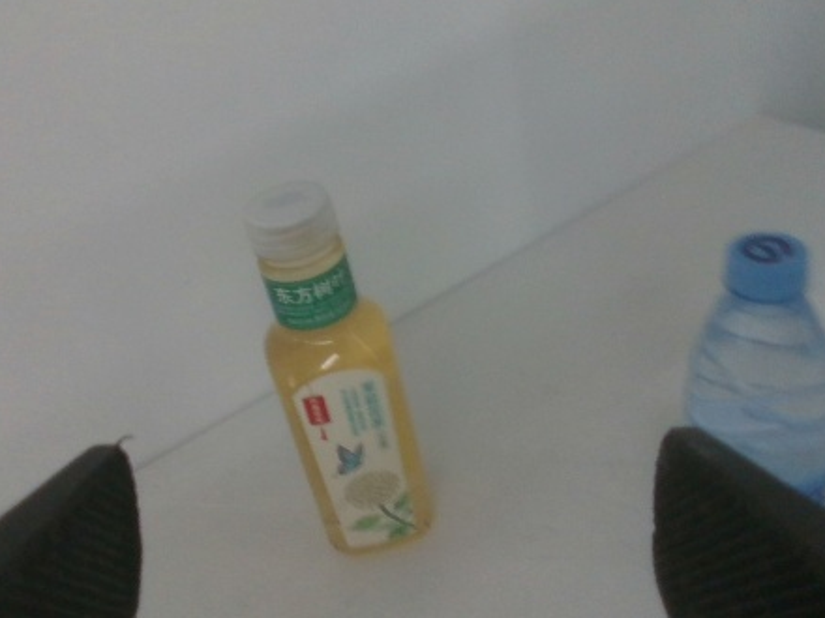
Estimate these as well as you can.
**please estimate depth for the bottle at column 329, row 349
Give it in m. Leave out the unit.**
0.381

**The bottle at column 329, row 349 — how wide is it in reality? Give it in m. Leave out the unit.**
0.056

